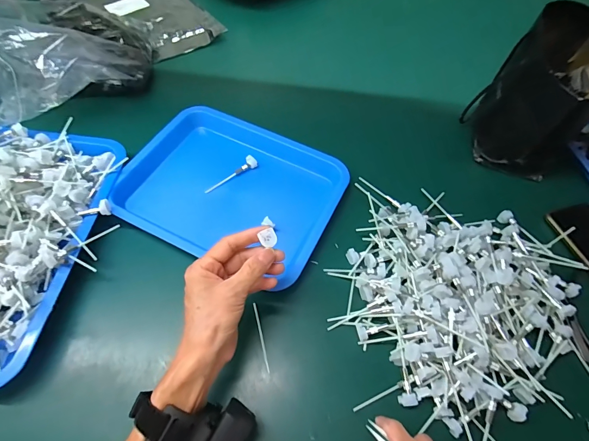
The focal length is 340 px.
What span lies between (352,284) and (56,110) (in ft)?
1.688

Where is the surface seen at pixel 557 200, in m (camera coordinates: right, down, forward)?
(0.413, -0.031, 0.542)

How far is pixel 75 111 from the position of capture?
21.83 inches

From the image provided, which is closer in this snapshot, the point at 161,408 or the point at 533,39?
the point at 161,408

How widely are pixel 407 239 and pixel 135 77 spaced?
48.9 centimetres

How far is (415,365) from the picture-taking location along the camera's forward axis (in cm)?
36.8

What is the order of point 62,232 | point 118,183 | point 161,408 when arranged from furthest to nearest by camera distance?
point 118,183, point 62,232, point 161,408

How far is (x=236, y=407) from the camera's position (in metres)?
0.325

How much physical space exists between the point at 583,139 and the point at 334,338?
532 millimetres

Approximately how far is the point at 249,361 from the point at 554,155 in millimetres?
522

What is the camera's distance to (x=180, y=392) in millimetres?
281

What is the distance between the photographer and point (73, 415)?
0.380m

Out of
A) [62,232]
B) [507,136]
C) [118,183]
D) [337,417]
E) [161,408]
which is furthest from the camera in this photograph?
[507,136]

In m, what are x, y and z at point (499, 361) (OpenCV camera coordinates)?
(0.218, 0.151, 0.367)

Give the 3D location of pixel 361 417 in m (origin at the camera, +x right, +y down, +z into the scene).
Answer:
(0.069, 0.203, 0.354)

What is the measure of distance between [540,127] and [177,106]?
0.609 m

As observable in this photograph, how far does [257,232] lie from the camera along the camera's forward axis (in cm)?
34.1

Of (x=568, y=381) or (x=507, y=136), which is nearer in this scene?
(x=568, y=381)

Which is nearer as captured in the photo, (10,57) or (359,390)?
(359,390)

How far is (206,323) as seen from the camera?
28.9 centimetres

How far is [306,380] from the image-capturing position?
37.4cm

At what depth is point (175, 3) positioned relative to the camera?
0.733 meters

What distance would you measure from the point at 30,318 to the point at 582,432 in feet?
1.963
